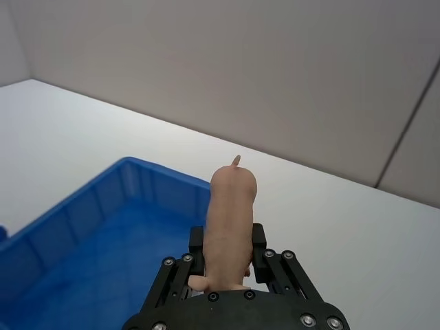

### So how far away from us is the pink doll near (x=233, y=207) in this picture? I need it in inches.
Estimated at 6.3 inches.

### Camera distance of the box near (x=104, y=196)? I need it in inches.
Estimated at 14.4 inches.

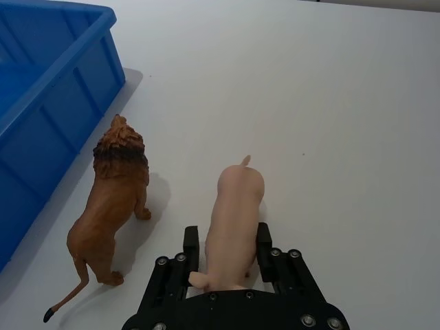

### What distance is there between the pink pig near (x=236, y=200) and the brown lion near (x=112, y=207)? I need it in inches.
That's roughly 2.8 inches.

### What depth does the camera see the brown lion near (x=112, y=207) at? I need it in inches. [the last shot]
6.0 inches or so.

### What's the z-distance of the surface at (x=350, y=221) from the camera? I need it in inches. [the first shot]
Looks like 16.1 inches.

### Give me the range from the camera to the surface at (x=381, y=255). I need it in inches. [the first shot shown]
Estimated at 14.2 inches.

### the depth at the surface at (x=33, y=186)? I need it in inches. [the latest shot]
Around 7.4 inches.

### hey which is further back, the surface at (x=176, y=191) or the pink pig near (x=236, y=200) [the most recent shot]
The surface at (x=176, y=191) is more distant.

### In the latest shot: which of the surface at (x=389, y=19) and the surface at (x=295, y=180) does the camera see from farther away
The surface at (x=389, y=19) is more distant.

